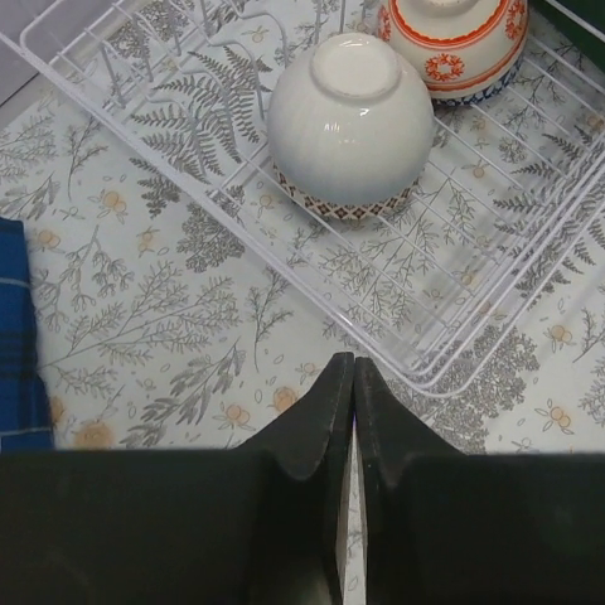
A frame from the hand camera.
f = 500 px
the white bowl seen at (349, 119) width across ... 110 mm.
real distance the white bowl seen at (349, 119) to the rack seen at (431, 282) ... 140 mm.
deeper object, the white bowl seen at (349, 119) vs the rack seen at (431, 282) ... The rack.
